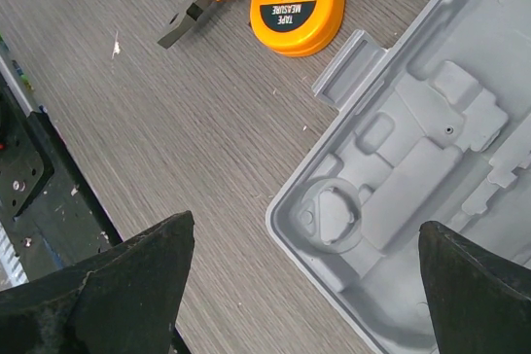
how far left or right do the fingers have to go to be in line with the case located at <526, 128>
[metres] Right 0.103 metres.
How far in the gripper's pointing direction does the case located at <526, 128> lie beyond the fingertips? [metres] 0.060 metres.
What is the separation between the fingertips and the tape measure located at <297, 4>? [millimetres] 159 millimetres.
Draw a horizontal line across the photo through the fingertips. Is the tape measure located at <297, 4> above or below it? Above.
